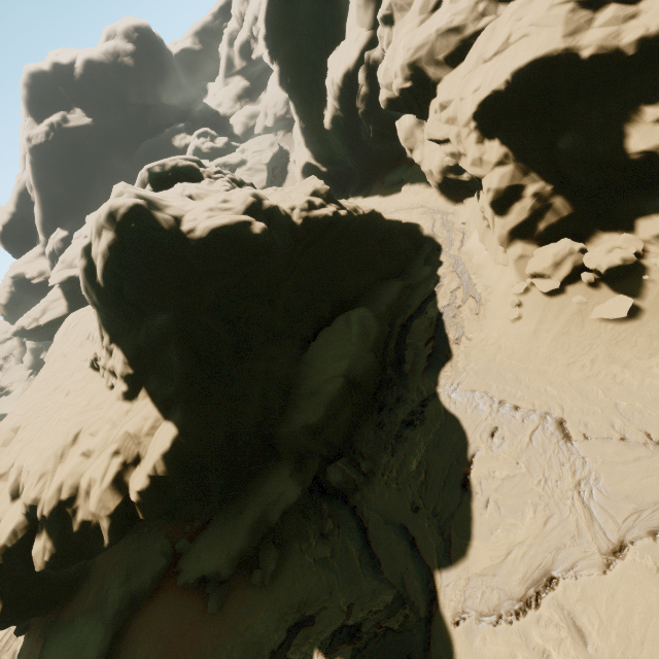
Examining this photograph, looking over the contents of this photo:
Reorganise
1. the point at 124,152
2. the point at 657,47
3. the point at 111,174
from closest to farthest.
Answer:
the point at 657,47 → the point at 111,174 → the point at 124,152

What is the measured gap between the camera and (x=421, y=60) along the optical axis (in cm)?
1452

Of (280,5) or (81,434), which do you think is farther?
(280,5)

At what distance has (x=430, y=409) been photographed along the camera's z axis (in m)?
12.0

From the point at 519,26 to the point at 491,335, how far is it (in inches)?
432

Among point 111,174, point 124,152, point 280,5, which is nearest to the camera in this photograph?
point 280,5

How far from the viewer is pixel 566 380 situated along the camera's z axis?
998 centimetres

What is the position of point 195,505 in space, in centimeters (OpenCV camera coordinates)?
(-440, 574, 1078)

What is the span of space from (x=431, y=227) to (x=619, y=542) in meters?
19.2

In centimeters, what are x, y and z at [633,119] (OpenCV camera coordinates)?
(923, -636, 1000)

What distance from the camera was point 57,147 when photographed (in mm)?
64812

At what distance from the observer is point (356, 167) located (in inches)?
1430

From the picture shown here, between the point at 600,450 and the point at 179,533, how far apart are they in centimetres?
1417

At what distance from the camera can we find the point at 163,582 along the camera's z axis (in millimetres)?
12117

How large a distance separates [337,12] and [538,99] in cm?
2776

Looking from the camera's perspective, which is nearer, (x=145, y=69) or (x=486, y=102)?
(x=486, y=102)

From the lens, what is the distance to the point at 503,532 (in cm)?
833

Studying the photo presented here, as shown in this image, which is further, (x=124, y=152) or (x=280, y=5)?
(x=124, y=152)

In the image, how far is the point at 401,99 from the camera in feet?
54.2

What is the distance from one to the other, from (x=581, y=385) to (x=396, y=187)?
2591 centimetres

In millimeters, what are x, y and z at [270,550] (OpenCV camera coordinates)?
(-2016, 7520, 11219)

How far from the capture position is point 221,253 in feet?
36.6

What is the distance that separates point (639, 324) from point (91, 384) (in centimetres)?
2004
